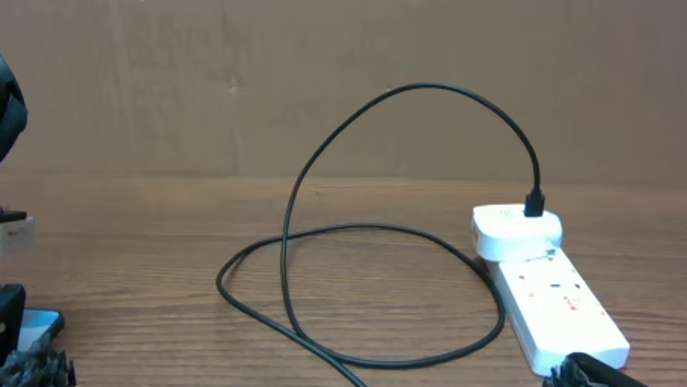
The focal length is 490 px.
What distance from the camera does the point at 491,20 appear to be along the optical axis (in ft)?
1.79

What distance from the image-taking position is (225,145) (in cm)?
62.4

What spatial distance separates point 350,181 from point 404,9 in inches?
8.33

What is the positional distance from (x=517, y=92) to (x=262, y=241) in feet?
1.12

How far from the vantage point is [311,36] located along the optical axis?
563 mm

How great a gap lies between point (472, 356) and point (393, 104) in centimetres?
33.2

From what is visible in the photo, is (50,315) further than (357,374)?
Yes

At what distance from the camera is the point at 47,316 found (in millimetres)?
365

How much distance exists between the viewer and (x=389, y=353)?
1.147ft

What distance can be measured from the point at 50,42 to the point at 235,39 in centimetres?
23.4

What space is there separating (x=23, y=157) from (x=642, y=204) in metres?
0.78

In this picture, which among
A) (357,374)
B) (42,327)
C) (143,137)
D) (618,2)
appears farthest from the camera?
(143,137)

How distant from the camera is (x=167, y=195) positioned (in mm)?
588

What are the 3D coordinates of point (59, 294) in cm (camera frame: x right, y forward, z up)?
(-24.6, 41.0, -8.8)

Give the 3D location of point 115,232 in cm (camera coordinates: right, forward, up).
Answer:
(-24.3, 50.7, -4.2)

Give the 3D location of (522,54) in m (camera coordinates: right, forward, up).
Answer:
(0.200, 0.559, 0.156)

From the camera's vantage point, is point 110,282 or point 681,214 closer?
point 110,282

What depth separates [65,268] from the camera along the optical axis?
446 mm

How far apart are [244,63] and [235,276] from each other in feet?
0.89

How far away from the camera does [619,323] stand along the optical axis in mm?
377

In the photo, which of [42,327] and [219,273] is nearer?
[42,327]

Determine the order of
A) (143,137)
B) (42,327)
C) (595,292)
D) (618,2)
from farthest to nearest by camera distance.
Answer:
(143,137) > (618,2) > (595,292) > (42,327)

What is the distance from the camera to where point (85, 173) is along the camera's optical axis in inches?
25.58
